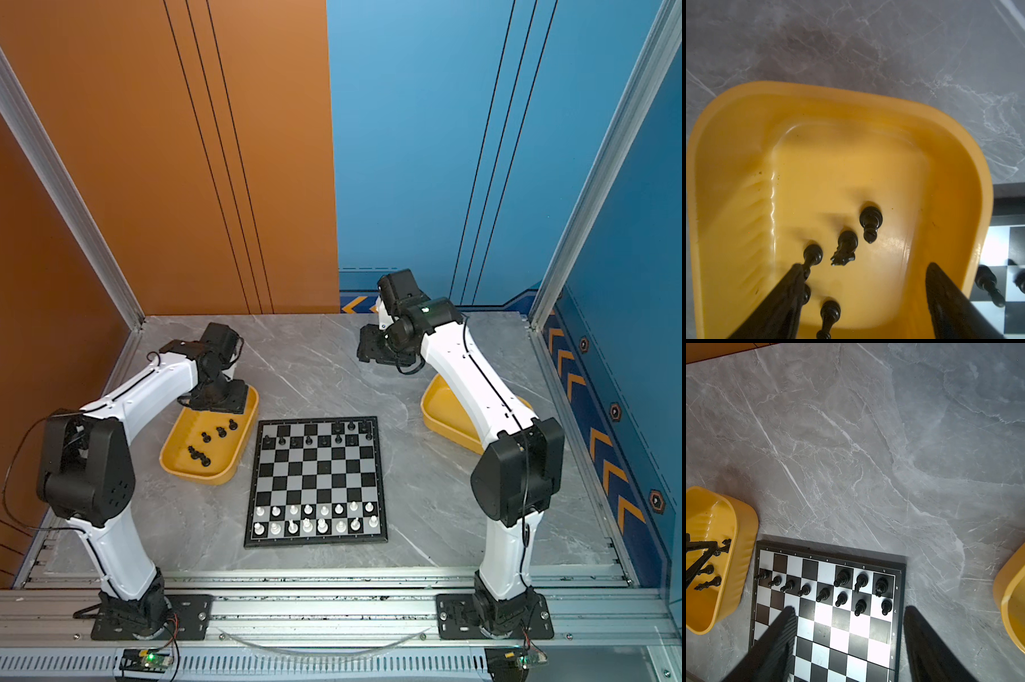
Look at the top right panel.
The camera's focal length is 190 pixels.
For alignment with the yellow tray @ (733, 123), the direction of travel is left.
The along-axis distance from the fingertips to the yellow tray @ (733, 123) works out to 4.9 centimeters.
